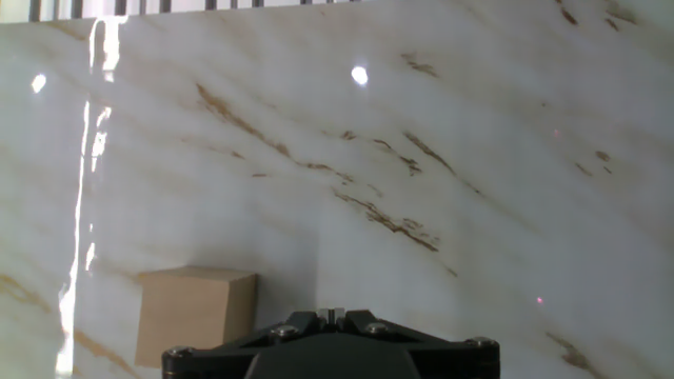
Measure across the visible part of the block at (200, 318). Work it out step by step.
Physical size ~ 7.7 cm
Edge pixels: (141, 316), (254, 320)
Apparent size = sqrt((254 - 141)**2 + (320 - 316)**2) = 113 px
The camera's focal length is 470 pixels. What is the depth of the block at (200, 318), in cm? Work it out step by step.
Distance from the camera = focal length * physical size / apparent size = 470 * 7.7 / 113 = 32.0 cm
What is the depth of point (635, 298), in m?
0.318
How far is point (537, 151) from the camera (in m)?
0.335
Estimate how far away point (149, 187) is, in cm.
36.6
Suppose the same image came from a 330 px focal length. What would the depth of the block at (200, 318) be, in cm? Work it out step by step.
Distance from the camera = focal length * physical size / apparent size = 330 * 7.7 / 113 = 22.5 cm
